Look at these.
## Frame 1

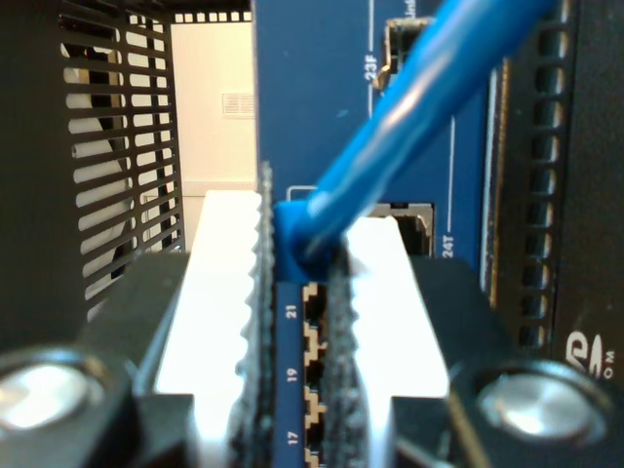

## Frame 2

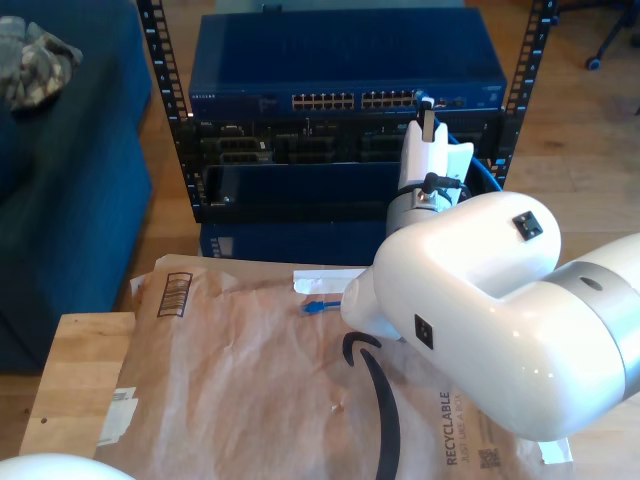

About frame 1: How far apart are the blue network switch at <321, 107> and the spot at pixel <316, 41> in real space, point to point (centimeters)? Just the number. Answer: 1.3
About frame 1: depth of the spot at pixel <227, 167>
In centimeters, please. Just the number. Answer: 259.6
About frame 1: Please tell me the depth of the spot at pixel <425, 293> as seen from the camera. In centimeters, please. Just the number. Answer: 8.6
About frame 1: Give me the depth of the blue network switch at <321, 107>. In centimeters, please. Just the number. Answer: 12.1
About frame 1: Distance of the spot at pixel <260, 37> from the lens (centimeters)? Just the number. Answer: 12.1
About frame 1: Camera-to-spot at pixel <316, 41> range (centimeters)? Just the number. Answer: 11.9
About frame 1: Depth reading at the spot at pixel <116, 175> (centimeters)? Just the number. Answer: 41.8
